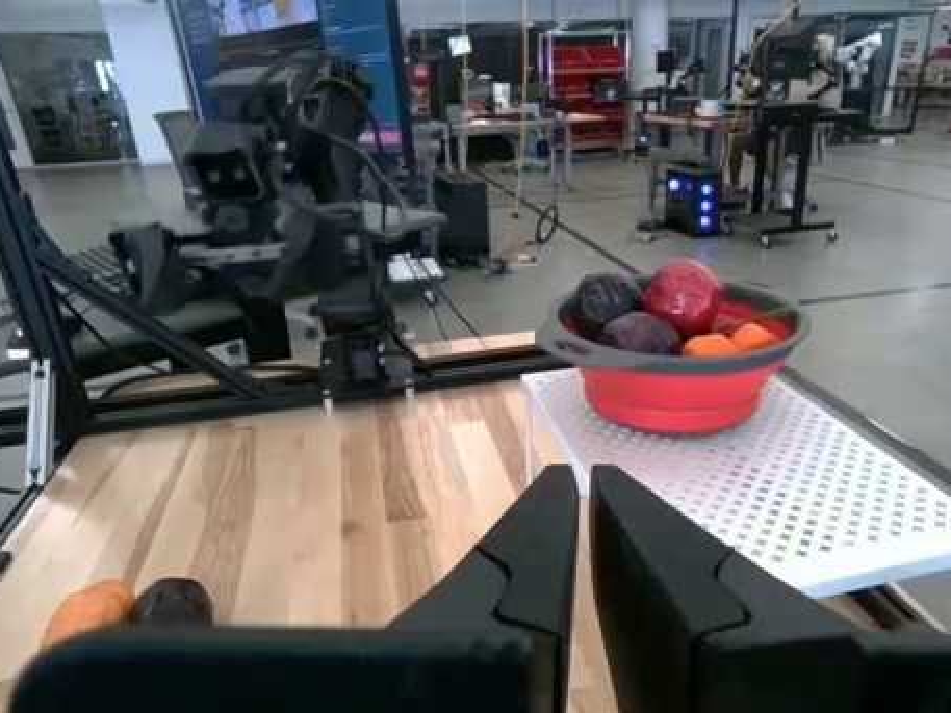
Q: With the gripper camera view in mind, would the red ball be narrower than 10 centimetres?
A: Yes
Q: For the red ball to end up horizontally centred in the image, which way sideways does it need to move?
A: Left
